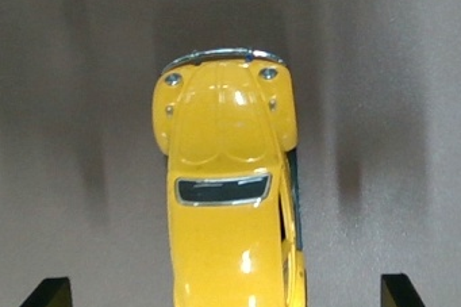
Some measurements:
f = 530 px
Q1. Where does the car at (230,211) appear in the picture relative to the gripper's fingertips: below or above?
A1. above

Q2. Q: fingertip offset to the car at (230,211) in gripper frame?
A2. 0.2 cm right, 3.0 cm up, 1.9 cm back

